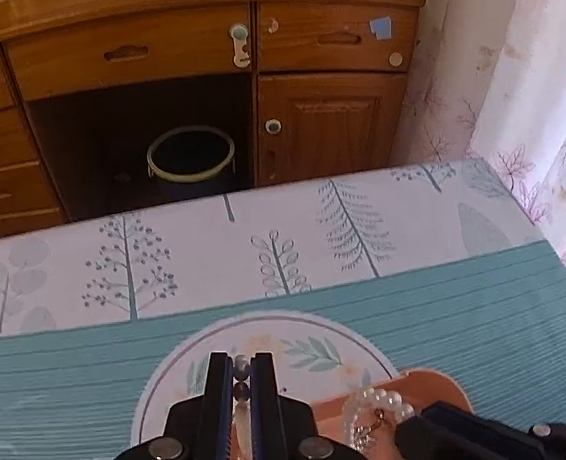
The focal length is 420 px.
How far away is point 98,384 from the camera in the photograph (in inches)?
11.24

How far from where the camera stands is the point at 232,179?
1.12m

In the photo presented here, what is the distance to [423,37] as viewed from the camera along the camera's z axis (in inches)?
31.51

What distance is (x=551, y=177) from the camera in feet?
1.70

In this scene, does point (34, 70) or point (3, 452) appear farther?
point (34, 70)

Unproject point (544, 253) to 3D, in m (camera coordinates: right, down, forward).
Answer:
(0.281, 0.022, 0.393)

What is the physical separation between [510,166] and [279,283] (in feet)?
1.68

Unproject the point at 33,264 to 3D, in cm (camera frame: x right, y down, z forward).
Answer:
(-23.8, 3.1, 35.5)

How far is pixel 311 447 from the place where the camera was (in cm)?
7.6

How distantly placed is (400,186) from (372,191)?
0.03 m

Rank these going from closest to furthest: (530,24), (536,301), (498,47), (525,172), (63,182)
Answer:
(536,301) < (530,24) < (498,47) < (525,172) < (63,182)

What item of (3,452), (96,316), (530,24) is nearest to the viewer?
(3,452)

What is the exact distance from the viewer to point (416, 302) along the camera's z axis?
0.35 m

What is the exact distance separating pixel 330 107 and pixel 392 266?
0.61 meters

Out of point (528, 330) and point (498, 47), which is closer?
point (528, 330)

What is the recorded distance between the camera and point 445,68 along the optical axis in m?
0.74

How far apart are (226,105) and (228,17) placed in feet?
0.93

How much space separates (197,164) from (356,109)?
45.0 centimetres

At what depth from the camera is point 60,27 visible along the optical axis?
654mm

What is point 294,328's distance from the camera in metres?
0.33

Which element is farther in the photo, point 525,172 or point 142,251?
point 525,172

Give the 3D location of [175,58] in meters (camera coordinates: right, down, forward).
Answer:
(-0.202, -0.335, 0.756)

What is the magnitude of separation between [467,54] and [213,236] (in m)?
0.57
